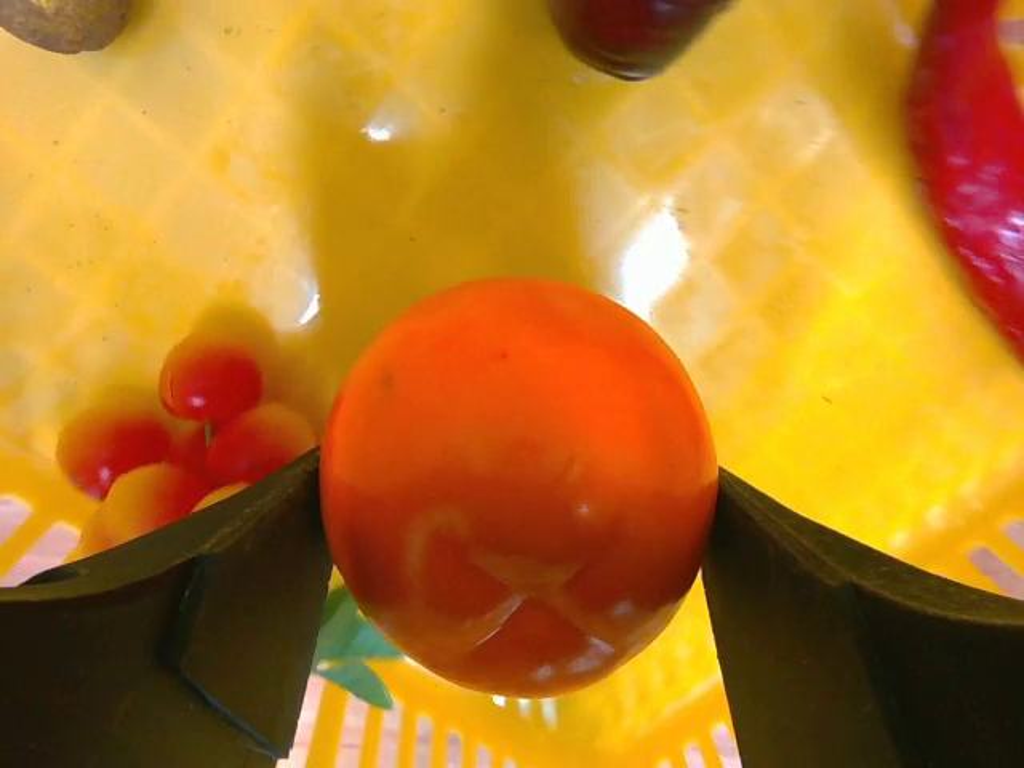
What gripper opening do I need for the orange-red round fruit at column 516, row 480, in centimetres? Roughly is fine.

7 cm

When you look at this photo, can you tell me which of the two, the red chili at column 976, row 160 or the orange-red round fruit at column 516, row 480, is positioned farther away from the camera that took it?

the red chili

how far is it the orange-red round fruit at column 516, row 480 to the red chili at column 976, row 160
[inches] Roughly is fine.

5 in

